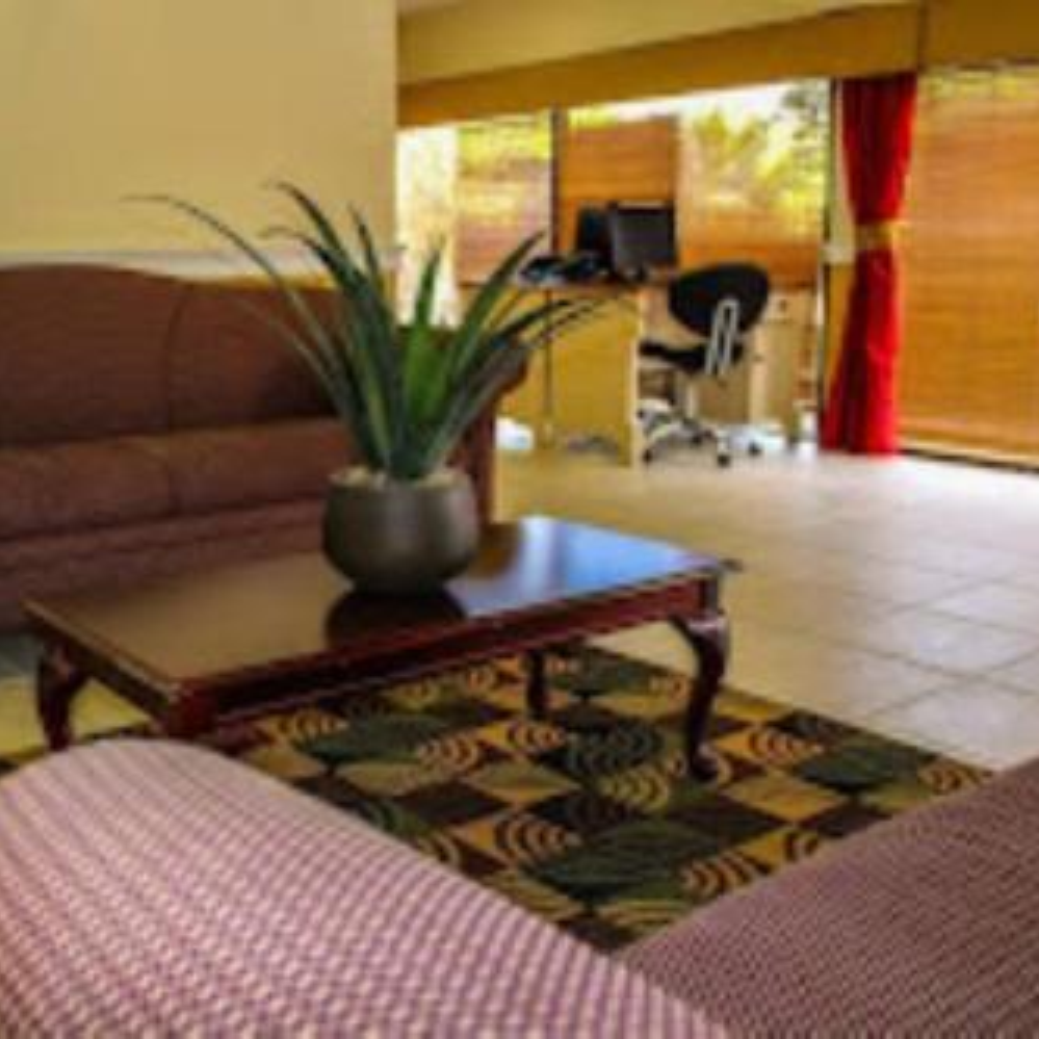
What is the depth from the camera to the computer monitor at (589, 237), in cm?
719.1
